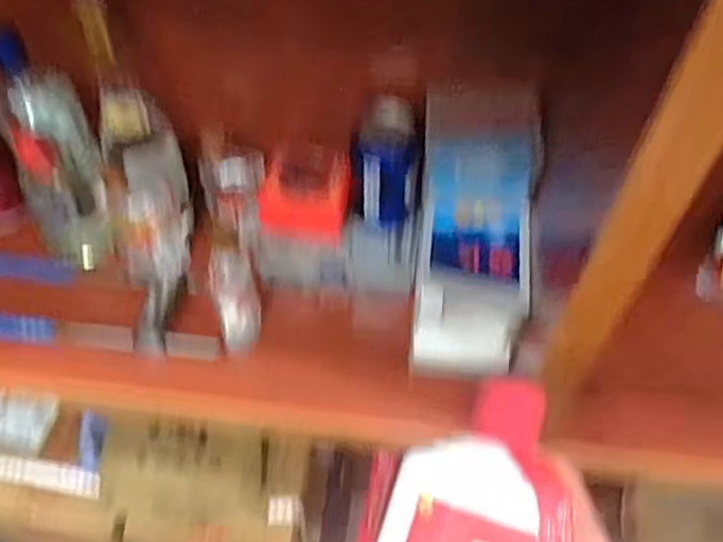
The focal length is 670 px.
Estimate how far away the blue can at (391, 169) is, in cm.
62.5
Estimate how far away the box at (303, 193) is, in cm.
67.1
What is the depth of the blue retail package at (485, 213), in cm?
58.2
